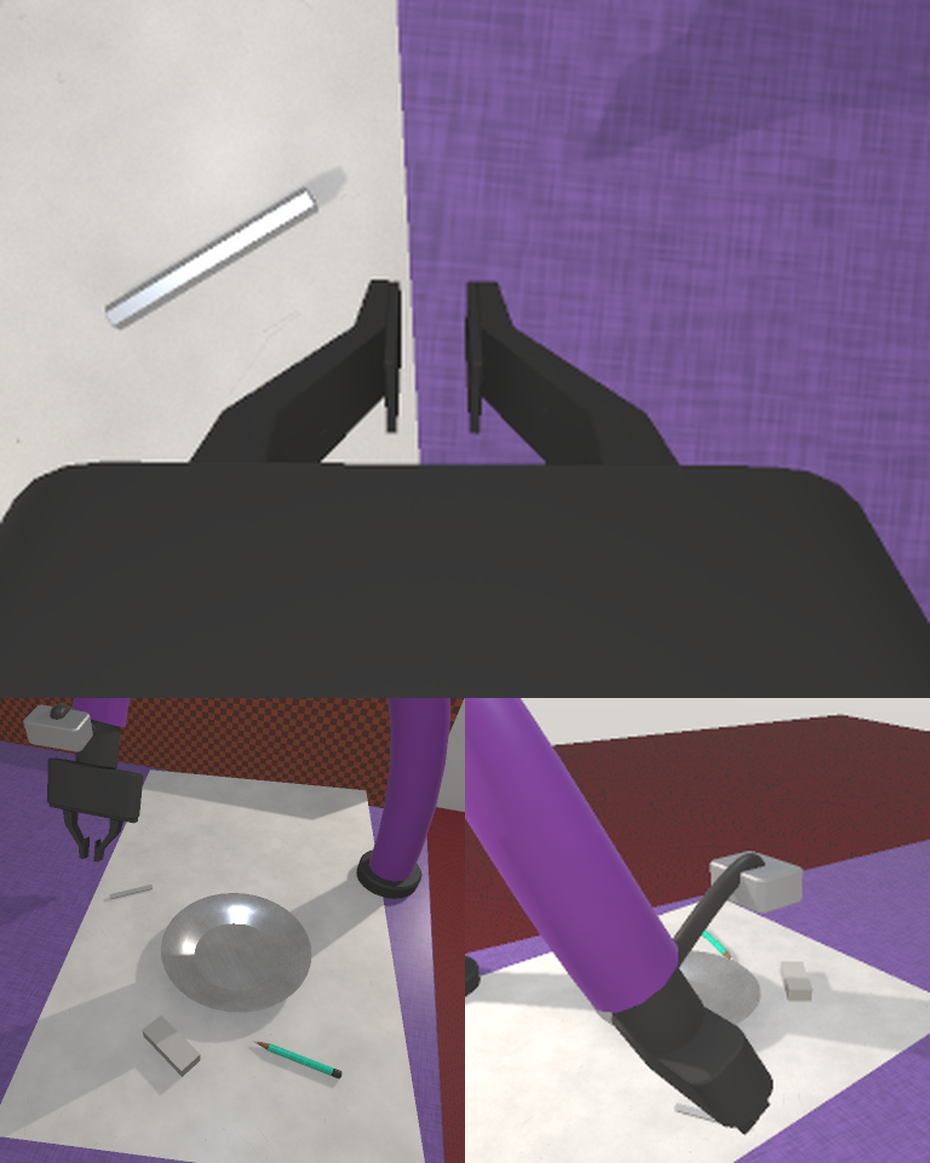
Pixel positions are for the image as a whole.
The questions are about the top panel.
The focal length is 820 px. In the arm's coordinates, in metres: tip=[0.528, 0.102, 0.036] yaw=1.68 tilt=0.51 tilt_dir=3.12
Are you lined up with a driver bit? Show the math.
Driver bit: at (212, 258)
Going straight down, the gripper lands at: (421, 298)
Error right in the image ≈ -0.053 m
Error up in the image ≈ 0.011 m
Image right, in the arm's axes = (cos(yaw), sin(yaw)) = (cos(1.68), sin(1.68)) = (-0.109, 0.994)
Image up, in the arm's axes = (-sin(yaw), cos(yaw)) = (-0.994, -0.109)
Move = error right × image right + error up × image up = -0.053 × (-0.109, 0.994) + 0.011 × (-0.994, -0.109) = (-0.005, -0.054) m
Goal = tip + move = (0.528, 0.102) + (-0.005, -0.054) = (0.523, 0.048) m
Length of the move = √((-0.005)² + (-0.054)²) = 0.054 m
Lined up (within 0.02 m)? 0.054 ≥ 0.02, so no
